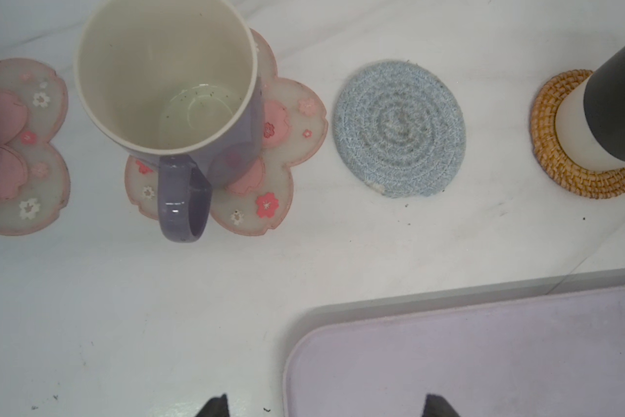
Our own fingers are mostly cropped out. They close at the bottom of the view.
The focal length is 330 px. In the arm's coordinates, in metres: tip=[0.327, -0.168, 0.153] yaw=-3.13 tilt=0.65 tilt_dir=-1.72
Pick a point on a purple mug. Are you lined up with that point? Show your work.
Purple mug: pixel (167, 76)
Spot straight below the gripper: (304, 342)
Offset right in the image ≈ -0.094 m
Offset up in the image ≈ 0.166 m
Image right, in the arm's axes = (cos(yaw), sin(yaw)) = (cos(-3.13), sin(-3.13)) = (-1.000, -0.012)
Image up, in the arm's axes = (-sin(yaw), cos(yaw)) = (0.012, -1.000)
Move = offset right × image right + offset up × image up = -0.094 × (-1.000, -0.012) + 0.166 × (0.012, -1.000) = (0.096, -0.165) m
Target = tip + move = (0.327, -0.168) + (0.096, -0.165) = (0.423, -0.333) m
Distance to move = √(0.096² + (-0.165)²) = 0.191 m
Lined up (within 0.02 m)? 0.191 ≥ 0.02, so no
